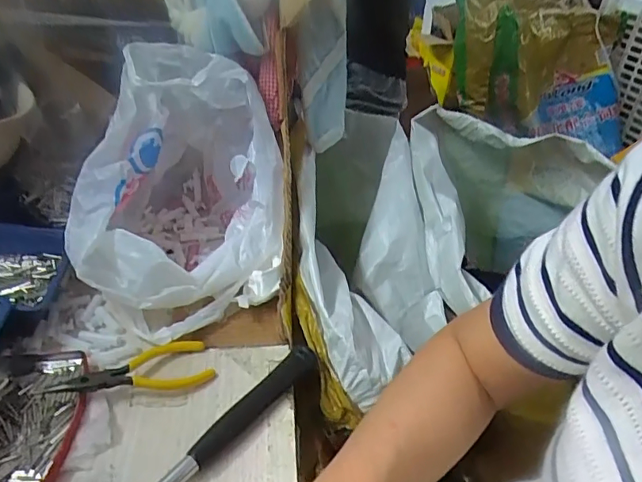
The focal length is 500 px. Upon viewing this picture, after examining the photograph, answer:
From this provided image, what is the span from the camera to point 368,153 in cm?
71.4

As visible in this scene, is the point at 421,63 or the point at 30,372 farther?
the point at 421,63

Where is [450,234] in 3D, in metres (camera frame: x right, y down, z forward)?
(0.147, -0.008, 0.561)

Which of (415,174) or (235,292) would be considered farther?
(415,174)

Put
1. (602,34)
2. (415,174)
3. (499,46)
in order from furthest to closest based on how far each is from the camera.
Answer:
(602,34), (499,46), (415,174)

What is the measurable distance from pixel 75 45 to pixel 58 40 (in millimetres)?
24

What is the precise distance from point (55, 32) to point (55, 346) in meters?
0.358

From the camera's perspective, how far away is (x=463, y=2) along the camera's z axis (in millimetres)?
1690

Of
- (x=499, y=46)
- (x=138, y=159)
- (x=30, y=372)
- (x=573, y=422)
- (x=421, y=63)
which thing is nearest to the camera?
(x=573, y=422)

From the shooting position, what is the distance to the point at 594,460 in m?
0.230

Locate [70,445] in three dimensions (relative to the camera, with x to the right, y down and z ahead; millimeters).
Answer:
(-178, 145, 353)

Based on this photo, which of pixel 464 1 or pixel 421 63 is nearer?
pixel 464 1

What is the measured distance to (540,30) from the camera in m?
1.538

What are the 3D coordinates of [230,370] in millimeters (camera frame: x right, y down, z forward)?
(-78, 111, 425)

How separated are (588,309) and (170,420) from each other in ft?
0.977

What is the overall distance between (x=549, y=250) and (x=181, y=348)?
0.300 meters

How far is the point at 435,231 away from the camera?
0.579 metres

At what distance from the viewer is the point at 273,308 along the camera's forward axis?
1.523 ft

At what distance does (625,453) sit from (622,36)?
1.851m

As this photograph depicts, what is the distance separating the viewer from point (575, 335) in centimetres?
27.0

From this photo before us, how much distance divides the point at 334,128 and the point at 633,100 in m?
1.602

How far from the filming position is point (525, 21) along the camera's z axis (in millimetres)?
1488

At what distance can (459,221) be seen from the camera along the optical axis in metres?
0.564
